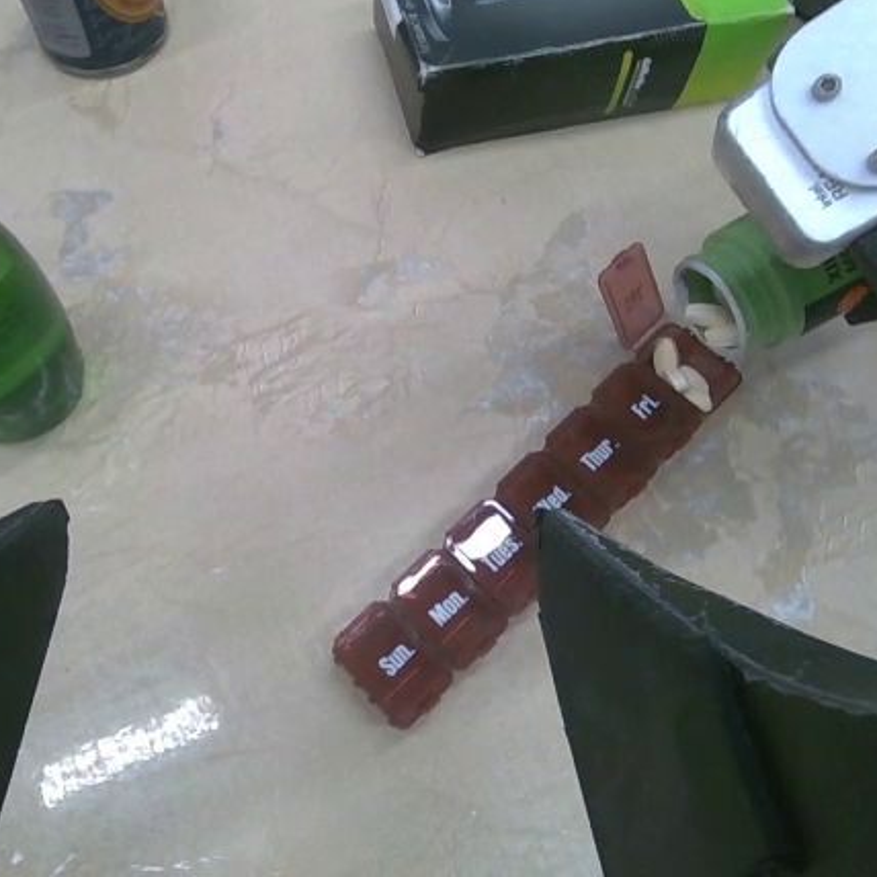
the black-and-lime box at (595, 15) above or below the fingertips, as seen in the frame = above
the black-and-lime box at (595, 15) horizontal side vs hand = right
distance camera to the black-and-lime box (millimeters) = 375
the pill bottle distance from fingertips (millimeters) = 209
